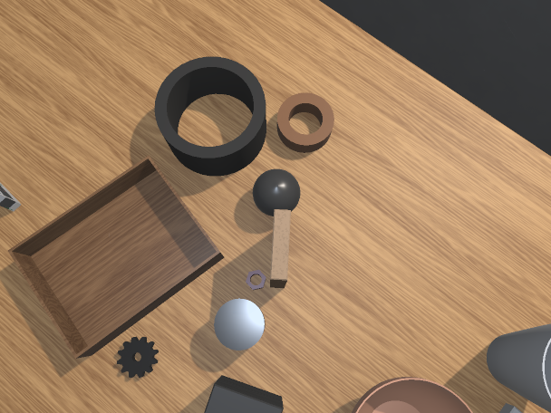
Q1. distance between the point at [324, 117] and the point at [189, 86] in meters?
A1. 0.129 m

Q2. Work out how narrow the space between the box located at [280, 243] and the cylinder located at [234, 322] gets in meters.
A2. 0.020 m

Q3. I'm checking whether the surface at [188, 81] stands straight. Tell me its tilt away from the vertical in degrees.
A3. 0 deg

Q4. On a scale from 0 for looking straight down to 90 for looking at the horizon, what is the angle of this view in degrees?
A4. 15 deg

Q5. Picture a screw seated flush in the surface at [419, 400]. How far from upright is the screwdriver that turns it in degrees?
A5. 46 deg

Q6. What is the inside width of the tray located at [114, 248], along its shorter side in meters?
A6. 0.104 m

